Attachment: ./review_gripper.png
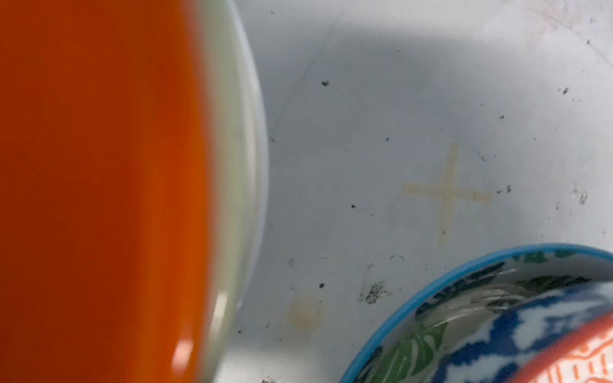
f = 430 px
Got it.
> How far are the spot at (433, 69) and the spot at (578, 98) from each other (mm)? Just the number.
56
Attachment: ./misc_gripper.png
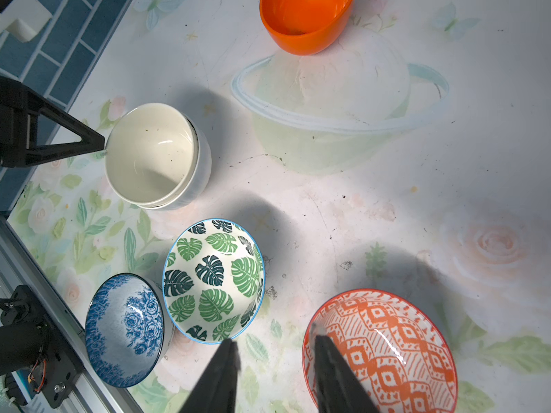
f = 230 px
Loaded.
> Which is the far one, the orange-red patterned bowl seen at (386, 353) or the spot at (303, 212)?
spot at (303, 212)
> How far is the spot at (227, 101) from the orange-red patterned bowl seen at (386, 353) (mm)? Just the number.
356
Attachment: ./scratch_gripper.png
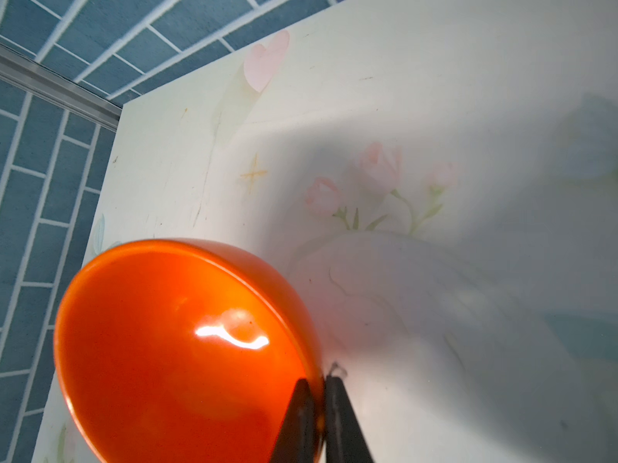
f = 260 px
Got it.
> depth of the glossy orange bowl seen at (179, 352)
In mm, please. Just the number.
120
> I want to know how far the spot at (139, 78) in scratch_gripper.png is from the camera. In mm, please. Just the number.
353
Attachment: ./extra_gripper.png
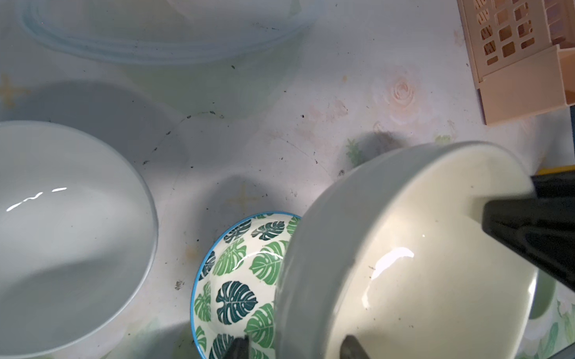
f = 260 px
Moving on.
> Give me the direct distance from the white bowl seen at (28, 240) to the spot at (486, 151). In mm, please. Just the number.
270
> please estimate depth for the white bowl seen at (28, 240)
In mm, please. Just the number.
183
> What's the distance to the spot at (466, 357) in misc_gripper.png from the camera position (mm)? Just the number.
222
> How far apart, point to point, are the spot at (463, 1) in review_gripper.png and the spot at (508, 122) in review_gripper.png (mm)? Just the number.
40
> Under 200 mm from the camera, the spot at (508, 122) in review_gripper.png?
yes
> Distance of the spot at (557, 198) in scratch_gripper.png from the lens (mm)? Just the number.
97
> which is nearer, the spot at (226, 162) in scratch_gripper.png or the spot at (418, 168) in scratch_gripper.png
spot at (418, 168) in scratch_gripper.png
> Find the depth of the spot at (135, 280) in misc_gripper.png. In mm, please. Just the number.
286
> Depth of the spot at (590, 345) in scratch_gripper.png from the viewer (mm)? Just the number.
85
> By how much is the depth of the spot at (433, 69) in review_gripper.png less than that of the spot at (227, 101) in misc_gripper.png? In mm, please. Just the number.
205
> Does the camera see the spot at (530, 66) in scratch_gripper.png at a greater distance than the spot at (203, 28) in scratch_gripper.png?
no
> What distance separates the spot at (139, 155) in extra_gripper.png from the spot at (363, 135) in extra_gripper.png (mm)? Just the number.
232
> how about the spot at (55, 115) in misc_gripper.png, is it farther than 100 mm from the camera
yes
